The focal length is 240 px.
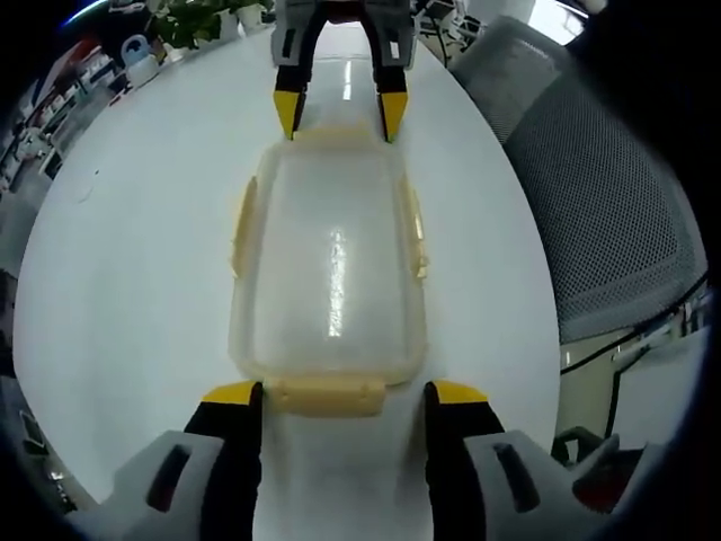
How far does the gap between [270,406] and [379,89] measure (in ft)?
0.74

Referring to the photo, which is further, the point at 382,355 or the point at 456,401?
the point at 382,355

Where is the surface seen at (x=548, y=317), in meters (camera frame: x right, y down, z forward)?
(0.145, 0.033, 0.133)

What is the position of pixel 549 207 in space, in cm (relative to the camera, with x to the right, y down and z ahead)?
(18.8, -6.2, 16.6)

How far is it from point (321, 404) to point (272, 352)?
4.1 centimetres

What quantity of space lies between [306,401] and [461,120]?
291 mm

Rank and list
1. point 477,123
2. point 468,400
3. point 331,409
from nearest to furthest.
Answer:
point 468,400
point 331,409
point 477,123

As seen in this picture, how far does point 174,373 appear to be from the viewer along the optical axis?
4.53 inches

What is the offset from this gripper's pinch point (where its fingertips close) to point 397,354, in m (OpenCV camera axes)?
(0.026, -0.005, 0.002)

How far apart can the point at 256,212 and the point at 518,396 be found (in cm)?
22.2

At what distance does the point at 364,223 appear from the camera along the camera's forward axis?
153mm

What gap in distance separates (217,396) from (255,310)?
60 millimetres

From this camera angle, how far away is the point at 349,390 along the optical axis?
108mm

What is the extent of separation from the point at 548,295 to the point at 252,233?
0.729 feet

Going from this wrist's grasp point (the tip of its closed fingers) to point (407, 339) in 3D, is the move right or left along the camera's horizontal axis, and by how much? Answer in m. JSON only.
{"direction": "right", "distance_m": 0.032}

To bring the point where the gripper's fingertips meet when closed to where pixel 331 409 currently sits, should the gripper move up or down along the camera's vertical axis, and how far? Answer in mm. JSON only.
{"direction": "down", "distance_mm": 21}

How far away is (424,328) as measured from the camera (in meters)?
0.13

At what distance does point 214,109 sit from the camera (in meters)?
0.21

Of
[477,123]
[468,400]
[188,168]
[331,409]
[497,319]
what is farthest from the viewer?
[477,123]

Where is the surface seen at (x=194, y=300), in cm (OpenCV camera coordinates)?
(-10.6, 1.8, 13.3)

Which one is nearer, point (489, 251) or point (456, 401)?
point (456, 401)

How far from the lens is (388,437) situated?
109 mm

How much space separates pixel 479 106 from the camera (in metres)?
0.25

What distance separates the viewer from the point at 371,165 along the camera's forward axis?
0.17 m

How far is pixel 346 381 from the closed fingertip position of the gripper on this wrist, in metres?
0.01

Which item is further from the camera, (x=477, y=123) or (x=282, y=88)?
(x=477, y=123)

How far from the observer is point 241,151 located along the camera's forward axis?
178mm
